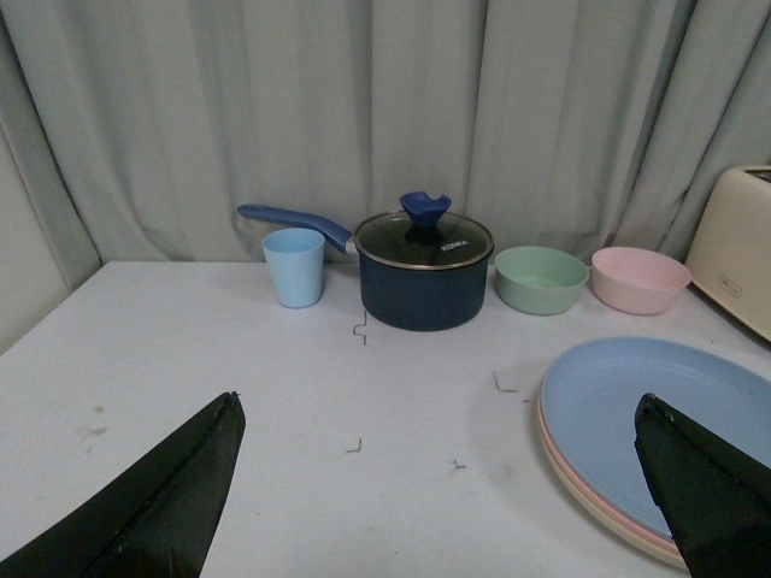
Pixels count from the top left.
In the left-right direction, how far is the light blue plate at [595, 384] from the fingers in cm? Format: JSON Positive means right. Answer: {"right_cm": 19.5}
How much approach distance remains between the fingertips and the light blue plate at [595, 384] in cm? Format: JSON Answer: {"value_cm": 28.0}
